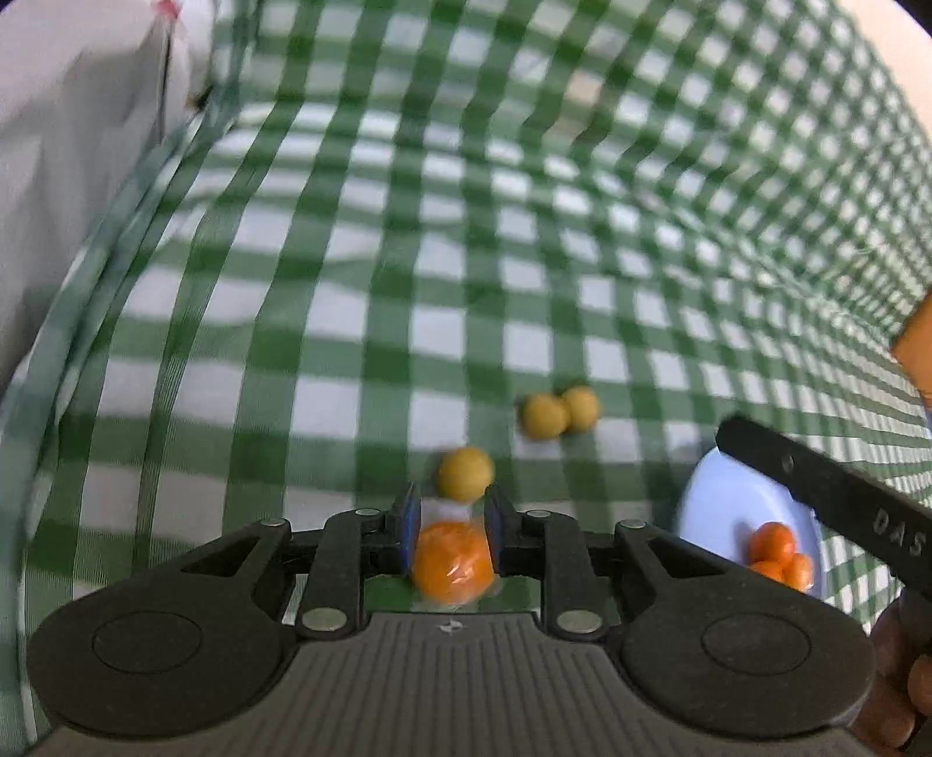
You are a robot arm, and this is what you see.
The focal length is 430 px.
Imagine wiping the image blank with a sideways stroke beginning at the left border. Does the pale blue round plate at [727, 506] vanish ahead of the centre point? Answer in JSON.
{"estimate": "no"}
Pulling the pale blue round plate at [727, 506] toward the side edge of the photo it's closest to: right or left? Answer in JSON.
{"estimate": "right"}
